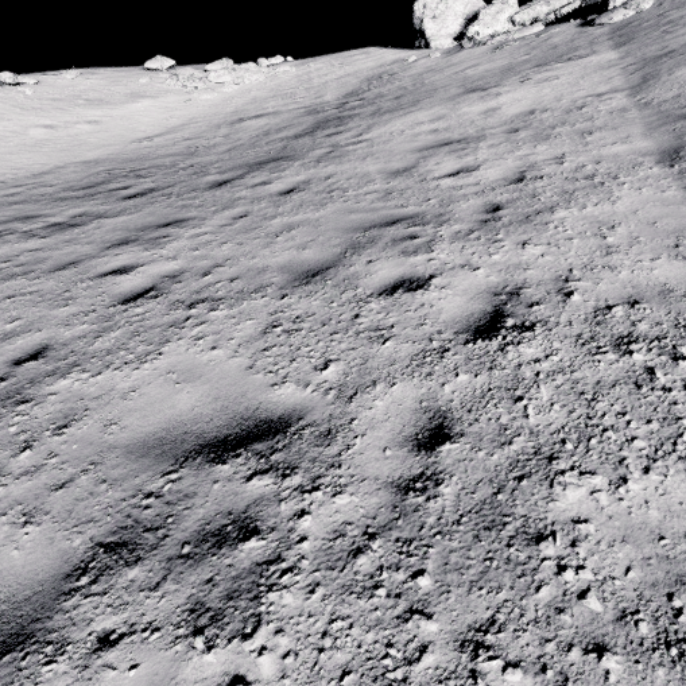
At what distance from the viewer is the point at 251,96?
1938 cm

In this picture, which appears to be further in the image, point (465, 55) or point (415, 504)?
point (465, 55)

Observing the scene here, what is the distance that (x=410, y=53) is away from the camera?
2008 cm

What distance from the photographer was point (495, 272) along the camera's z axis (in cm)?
448

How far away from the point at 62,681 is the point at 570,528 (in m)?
2.54

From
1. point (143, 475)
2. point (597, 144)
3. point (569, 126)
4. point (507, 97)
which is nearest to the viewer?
point (143, 475)

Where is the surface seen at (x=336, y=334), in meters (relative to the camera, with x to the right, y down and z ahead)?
(-0.07, -0.08, 3.95)

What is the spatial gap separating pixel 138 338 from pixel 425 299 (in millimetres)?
2928

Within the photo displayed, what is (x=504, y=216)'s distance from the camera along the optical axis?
5646 mm

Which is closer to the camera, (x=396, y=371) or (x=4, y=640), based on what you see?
(x=4, y=640)

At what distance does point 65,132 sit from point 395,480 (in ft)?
66.0

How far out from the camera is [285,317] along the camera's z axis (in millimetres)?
4306

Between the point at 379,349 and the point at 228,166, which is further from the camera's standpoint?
the point at 228,166

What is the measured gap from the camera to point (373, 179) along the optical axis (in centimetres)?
800

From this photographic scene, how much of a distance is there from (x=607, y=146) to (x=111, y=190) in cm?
1061

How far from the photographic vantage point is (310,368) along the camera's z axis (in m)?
3.61

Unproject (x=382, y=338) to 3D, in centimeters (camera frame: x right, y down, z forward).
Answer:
(34, -4, 381)

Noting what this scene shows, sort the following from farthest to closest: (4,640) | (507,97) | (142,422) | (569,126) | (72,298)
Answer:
(507,97), (569,126), (72,298), (142,422), (4,640)

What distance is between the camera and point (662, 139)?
278 inches

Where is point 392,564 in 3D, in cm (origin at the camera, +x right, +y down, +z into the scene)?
(25, 113, 223)

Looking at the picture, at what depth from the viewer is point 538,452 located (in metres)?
2.69

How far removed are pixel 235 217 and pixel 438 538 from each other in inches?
255

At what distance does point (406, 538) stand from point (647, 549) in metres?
1.16
